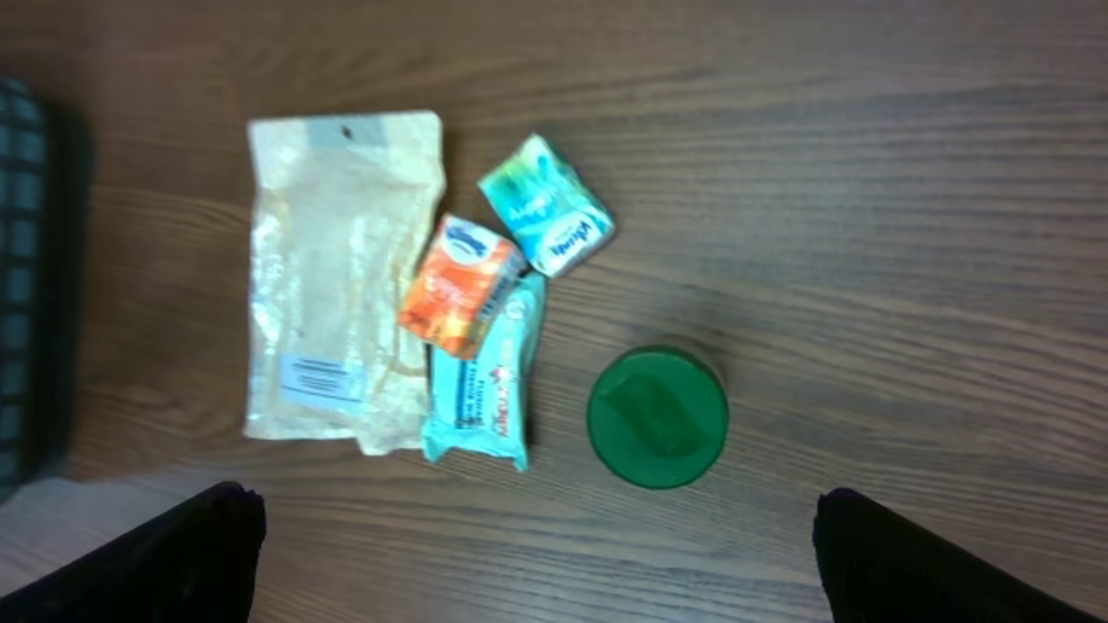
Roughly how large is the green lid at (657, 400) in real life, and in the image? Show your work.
Physical size ≈ 6.6 cm
Opposite edges: (657, 346), (657, 488)
Size in pixels = 488 − 346 = 142 px
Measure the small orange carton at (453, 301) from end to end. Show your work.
Physical size ≈ 7.4 cm
Opposite edges: (433, 343), (490, 230)
Size in pixels = √((490 − 433)² + (343 − 230)²) = 127 px
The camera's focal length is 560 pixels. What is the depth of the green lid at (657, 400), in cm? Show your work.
Distance from the camera = focal length × physical size / size in pixels = 560 × 6.6 / 142 = 26.0 cm
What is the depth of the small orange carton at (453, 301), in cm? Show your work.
Distance from the camera = focal length × physical size / size in pixels = 560 × 7.4 / 127 = 32.6 cm
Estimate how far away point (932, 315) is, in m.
0.301
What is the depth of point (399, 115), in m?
0.356
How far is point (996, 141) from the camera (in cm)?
29.1
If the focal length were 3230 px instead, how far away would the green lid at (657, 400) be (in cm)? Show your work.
Distance from the camera = focal length × physical size / size in pixels = 3230 × 6.6 / 142 = 150.1 cm
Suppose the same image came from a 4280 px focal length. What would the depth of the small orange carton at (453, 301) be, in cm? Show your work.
Distance from the camera = focal length × physical size / size in pixels = 4280 × 7.4 / 127 = 249.4 cm
